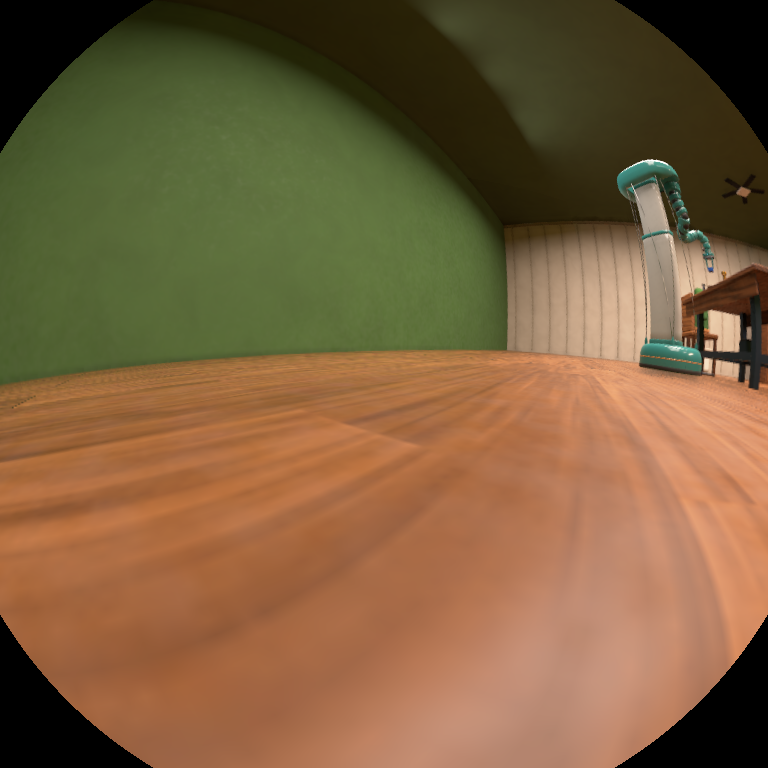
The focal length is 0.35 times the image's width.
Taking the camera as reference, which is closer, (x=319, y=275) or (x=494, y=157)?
(x=319, y=275)

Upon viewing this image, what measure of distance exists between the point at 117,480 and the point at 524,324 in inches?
271.21

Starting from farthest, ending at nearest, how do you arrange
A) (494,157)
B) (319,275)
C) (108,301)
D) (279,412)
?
(494,157) → (319,275) → (108,301) → (279,412)

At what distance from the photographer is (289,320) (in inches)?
68.41

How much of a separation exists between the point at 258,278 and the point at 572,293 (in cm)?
633.0

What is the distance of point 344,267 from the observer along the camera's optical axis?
2.05m

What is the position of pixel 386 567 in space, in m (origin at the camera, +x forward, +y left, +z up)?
(0.080, -0.001, -0.065)

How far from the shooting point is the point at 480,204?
4.35 m

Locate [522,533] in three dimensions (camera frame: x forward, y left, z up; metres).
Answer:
(0.093, -0.059, -0.064)

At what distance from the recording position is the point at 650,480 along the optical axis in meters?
0.11

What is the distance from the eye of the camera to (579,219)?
14.200ft

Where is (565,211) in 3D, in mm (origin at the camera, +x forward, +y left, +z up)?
(4194, -4052, 3852)

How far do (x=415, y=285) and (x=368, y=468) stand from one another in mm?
2936

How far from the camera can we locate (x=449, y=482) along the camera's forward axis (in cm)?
14.3

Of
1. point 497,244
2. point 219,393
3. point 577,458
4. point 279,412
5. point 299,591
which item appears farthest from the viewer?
point 497,244

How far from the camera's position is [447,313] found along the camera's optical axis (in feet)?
11.43

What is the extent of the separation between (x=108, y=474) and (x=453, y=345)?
3.84 metres

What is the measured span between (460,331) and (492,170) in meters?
3.11

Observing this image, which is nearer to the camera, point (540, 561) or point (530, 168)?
point (540, 561)

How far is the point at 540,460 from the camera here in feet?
0.53

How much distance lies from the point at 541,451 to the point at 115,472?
30.5cm

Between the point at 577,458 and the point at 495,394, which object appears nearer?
the point at 577,458

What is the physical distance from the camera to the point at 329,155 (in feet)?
5.57
